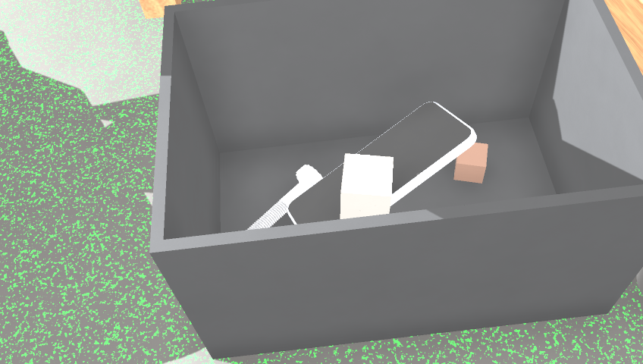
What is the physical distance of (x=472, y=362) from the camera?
18.86 inches

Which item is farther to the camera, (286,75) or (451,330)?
(286,75)

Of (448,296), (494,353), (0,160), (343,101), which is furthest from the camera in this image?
(0,160)

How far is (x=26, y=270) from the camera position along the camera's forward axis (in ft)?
1.792

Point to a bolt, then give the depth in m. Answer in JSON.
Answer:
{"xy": [282, 205], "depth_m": 0.539}

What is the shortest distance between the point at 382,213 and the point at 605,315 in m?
0.191

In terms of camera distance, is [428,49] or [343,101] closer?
[428,49]

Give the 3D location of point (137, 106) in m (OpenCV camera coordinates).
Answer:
(-0.181, -0.074, 0.642)

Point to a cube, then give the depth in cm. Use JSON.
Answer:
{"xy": [472, 164], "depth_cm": 54.5}

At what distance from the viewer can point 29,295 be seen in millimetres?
533

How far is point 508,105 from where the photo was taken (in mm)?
582

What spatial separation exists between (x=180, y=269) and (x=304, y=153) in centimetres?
24.3

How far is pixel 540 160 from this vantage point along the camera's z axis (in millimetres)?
572

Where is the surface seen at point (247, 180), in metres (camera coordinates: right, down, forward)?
(-0.066, -0.002, 0.580)

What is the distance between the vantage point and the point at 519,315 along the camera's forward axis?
18.83 inches

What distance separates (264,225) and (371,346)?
12.8 centimetres

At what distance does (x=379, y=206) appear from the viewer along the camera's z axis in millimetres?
454

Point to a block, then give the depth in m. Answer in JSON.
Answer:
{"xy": [365, 186], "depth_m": 0.448}

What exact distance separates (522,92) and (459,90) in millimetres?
57

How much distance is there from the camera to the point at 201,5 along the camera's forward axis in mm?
463
